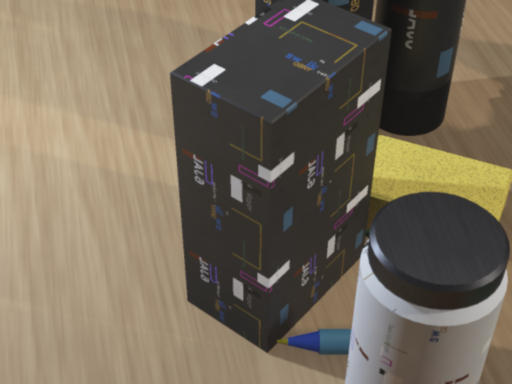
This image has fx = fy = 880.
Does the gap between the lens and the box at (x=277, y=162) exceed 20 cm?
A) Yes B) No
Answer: A
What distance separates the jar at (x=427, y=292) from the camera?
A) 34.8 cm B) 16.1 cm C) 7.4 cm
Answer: A
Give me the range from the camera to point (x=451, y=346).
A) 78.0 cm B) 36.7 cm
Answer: B
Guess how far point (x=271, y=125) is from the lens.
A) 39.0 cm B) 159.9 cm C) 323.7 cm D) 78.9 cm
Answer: A
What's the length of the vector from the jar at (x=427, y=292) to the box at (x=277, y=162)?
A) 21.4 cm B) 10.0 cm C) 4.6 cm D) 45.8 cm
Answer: B
